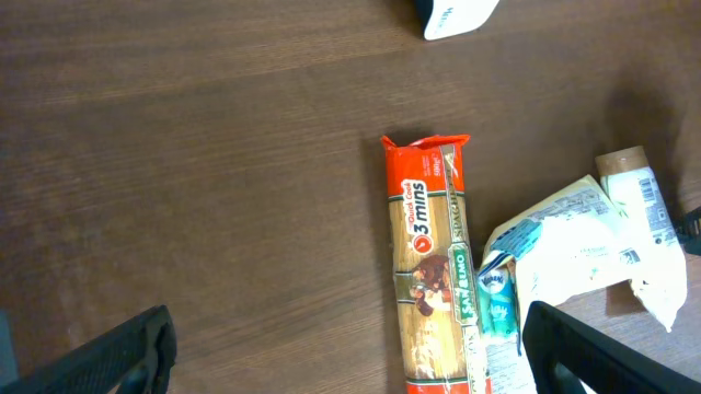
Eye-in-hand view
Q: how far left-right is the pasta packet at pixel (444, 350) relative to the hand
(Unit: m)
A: Right: 0.090 m
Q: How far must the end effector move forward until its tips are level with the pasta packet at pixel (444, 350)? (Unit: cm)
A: Approx. 17.3 cm
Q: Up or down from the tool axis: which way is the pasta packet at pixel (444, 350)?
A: Down
